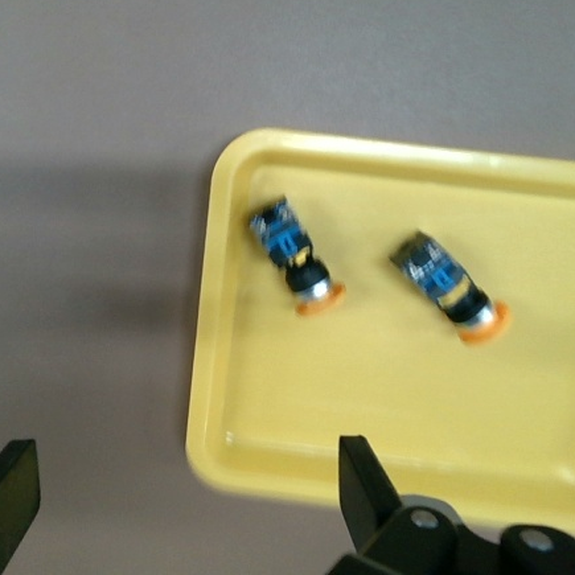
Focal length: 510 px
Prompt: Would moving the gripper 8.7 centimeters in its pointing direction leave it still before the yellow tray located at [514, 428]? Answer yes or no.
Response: Yes

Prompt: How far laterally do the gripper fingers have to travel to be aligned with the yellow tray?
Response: Right by 23.5 centimeters

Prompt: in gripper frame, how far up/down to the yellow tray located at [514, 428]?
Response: Down by 9.4 centimeters

